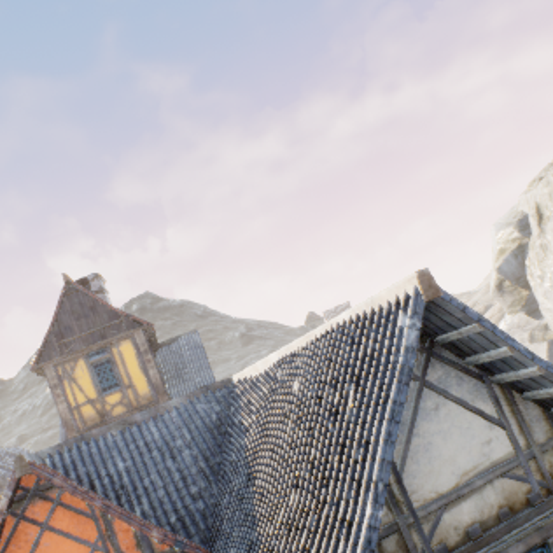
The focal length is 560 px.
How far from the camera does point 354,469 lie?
224 inches

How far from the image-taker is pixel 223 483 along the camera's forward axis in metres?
10.3

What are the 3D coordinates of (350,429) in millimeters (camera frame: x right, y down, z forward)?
(781, 1704, 6042)

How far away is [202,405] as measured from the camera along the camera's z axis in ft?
40.0

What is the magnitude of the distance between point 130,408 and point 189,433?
34.6ft

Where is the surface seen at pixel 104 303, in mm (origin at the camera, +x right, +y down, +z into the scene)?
(-6995, 1217, 21918)

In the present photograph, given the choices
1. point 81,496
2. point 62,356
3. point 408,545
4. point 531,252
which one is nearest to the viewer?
point 408,545

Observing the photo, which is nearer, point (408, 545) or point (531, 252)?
point (408, 545)

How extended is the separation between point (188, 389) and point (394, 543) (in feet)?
67.5

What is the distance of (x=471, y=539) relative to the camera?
6.14 meters

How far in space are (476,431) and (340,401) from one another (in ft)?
5.27

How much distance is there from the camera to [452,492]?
624 centimetres

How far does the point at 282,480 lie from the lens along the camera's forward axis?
7.46m

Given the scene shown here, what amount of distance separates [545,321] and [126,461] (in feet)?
149

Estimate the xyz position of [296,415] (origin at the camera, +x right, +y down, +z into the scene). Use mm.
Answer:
(252, 2020, 7825)

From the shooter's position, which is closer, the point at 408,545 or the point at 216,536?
the point at 408,545

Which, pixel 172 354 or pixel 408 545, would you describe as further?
pixel 172 354

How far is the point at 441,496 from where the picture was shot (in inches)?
244

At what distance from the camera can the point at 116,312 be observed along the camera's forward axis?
72.7 feet

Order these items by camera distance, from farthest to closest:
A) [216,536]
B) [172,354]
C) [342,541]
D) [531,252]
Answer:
[531,252]
[172,354]
[216,536]
[342,541]

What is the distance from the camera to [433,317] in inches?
253

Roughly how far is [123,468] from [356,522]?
7019mm

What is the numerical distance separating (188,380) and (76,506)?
17.5 m
